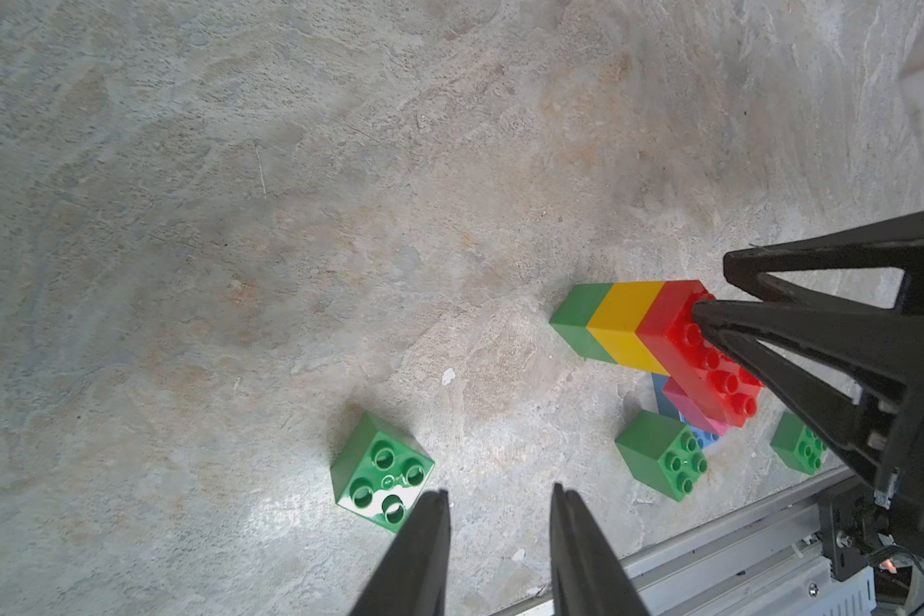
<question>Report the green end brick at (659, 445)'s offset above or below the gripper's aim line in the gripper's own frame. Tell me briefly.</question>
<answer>It's 0.115 metres down in the gripper's frame.</answer>
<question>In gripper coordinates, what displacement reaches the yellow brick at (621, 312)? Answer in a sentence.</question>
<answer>Move 0.062 metres to the right, 0.030 metres down and 0.121 metres forward.</answer>
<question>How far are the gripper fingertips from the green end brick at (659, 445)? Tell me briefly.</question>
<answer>That's about 0.189 metres.</answer>
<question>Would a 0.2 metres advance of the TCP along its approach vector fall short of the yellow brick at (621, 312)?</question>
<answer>No.</answer>
